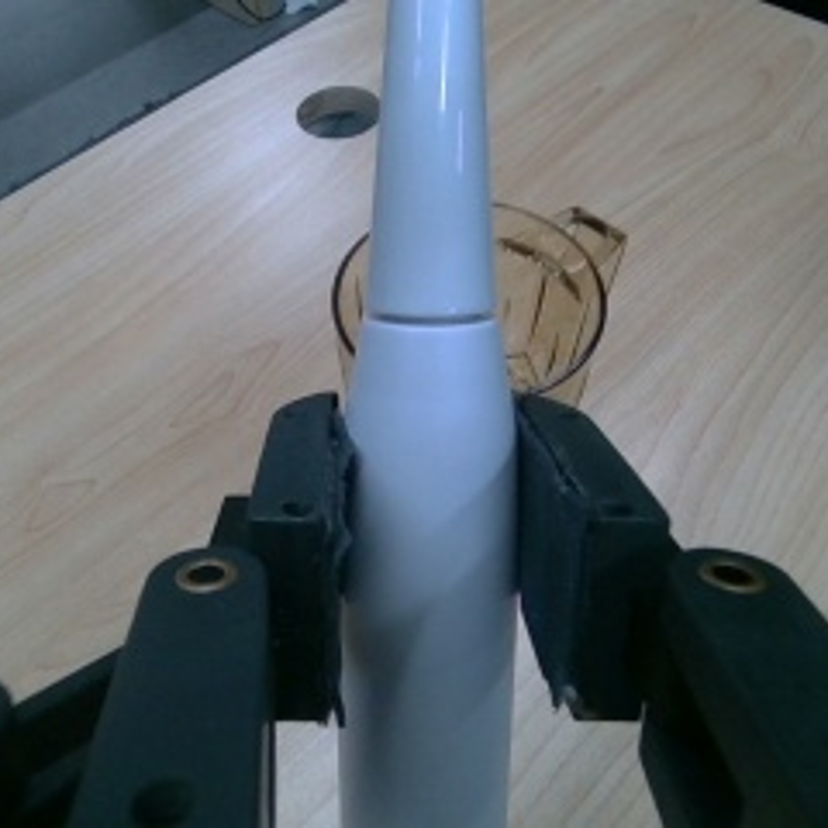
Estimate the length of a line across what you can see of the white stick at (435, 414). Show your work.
Physical span: about 2.1 cm
Opposite edges: (346, 412), (512, 416)
Span in pixels = sqrt((512 - 346)^2 + (416 - 412)^2) = 166 px
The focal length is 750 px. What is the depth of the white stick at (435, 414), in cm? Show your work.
Distance = focal length * physical span / span in pixels = 750 * 2.1 / 166 = 9.5 cm
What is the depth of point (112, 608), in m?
0.27
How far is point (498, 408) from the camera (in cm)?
9.3
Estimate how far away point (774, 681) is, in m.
0.06
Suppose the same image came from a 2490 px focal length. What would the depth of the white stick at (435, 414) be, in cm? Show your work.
Distance = focal length * physical span / span in pixels = 2490 * 2.1 / 166 = 31.5 cm
